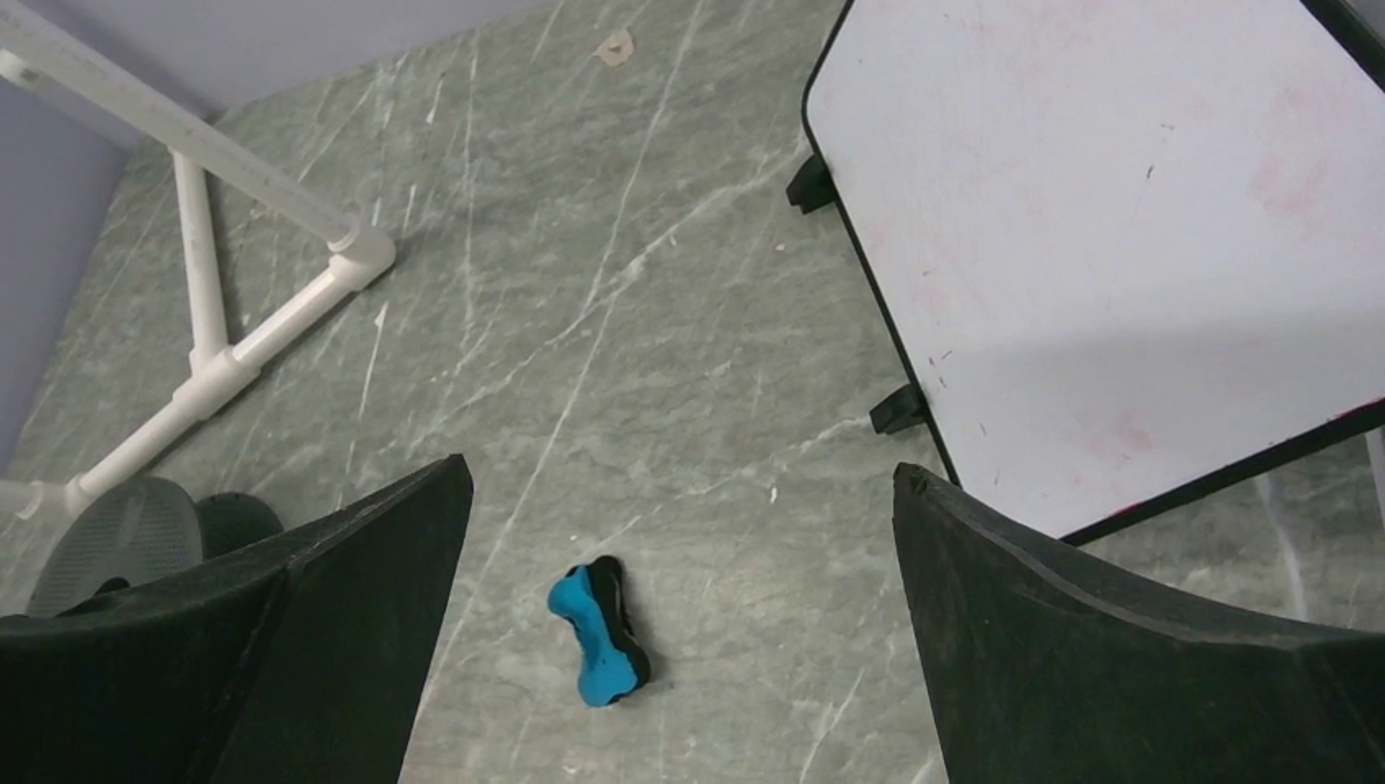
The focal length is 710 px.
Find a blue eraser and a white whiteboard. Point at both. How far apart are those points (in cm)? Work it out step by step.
Blue eraser: at (583, 596), depth ≈ 38.8 cm
White whiteboard: at (1103, 159), depth ≈ 24.9 cm
Difference across the image ≈ 28.5 cm
Depth difference = 38.8 - 24.9 = 13.9 cm
Distance = √(difference across the image² + depth difference²) = √(28.5² + 13.9²) = 31.7 cm
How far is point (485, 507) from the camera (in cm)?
46.9
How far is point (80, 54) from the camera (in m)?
0.391
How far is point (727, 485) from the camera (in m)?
0.405
